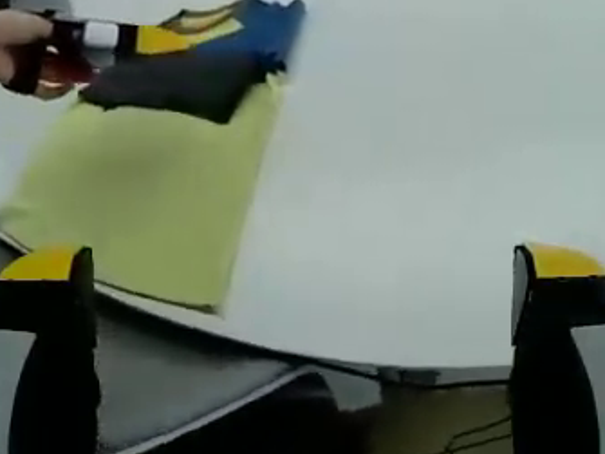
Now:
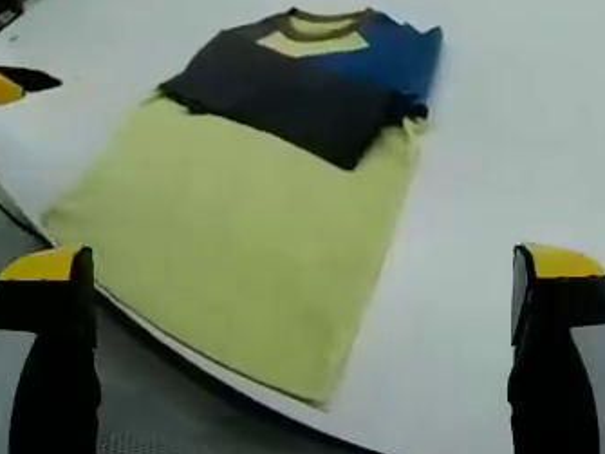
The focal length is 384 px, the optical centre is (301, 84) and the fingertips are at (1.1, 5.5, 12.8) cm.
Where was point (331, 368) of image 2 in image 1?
[219, 276]
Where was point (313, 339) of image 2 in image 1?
[204, 256]
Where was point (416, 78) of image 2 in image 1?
[278, 42]
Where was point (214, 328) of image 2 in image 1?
[127, 264]
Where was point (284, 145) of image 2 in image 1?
[175, 116]
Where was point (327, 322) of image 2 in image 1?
[214, 241]
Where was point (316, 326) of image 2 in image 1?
[206, 245]
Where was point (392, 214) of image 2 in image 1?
[260, 149]
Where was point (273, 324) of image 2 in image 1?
[172, 251]
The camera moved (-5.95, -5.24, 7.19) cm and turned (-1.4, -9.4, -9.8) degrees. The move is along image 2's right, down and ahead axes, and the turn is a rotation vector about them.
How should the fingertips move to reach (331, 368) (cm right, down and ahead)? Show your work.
Match in image 1: (219, 276)
Lens distortion: too large to triangulate
Depth by eye ≈ 19.5 cm
Right of the camera ≈ 1.9 cm
Down from the camera ≈ 18.1 cm
Offset = (right, down, depth) − fingertips = (1.9, 18.1, 19.5) − (1.1, 5.5, 12.8) = (0.8, 12.6, 6.7) cm
Would the fingertips close on that exact spot? no
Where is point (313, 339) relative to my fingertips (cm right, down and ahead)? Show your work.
Match in image 1: (204, 256)
Lens distortion: too large to triangulate
Depth by eye ≈ 21.4 cm
Right of the camera ≈ 0.8 cm
Down from the camera ≈ 16.9 cm
Offset = (right, down, depth) − fingertips = (0.8, 16.9, 21.4) − (1.1, 5.5, 12.8) = (-0.3, 11.4, 8.6) cm
Would the fingertips close on that exact spot? no
